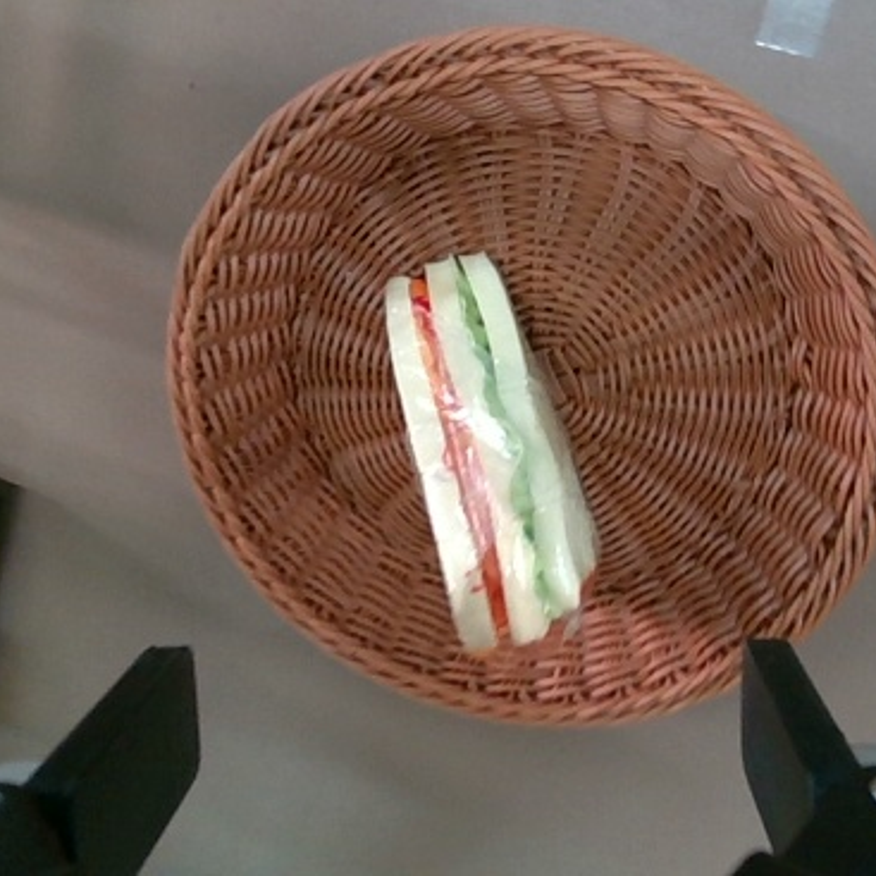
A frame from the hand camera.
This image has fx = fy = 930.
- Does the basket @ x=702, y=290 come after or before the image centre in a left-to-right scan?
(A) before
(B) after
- (B)
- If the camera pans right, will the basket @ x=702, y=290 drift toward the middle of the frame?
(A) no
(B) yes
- (B)
